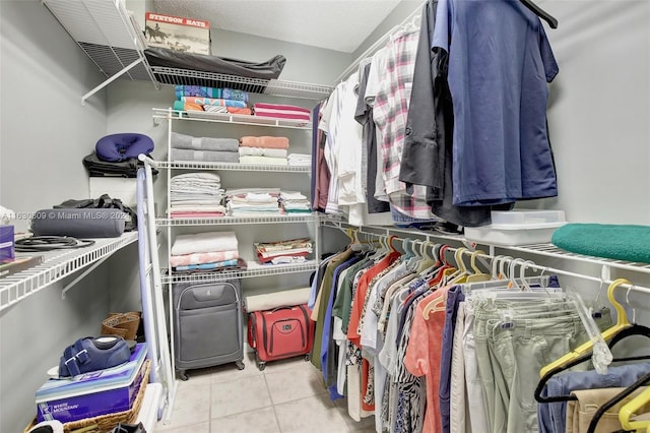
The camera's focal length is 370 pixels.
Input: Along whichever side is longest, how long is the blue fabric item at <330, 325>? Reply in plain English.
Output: The true length of the blue fabric item at <330, 325>, not its pixel size, is 600 mm.
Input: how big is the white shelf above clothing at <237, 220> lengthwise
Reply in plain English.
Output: Tip to tip, the white shelf above clothing at <237, 220> measures about 927 mm.
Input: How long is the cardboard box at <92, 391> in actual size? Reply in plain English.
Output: In the real world, the longest dimension of the cardboard box at <92, 391> is about 366 mm.
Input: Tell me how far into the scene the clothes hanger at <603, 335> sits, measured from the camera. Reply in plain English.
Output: Measured from the camera, the clothes hanger at <603, 335> is 859 mm away.
